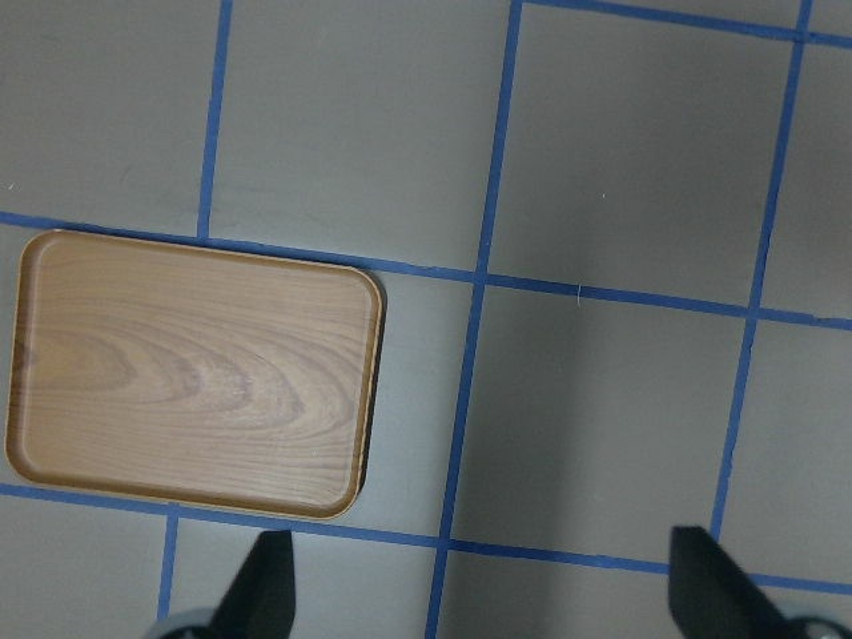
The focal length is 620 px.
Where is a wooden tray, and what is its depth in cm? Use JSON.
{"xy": [184, 373], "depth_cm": 53.7}
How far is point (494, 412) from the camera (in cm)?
54.5
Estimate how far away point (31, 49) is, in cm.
51.9
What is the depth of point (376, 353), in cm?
53.9
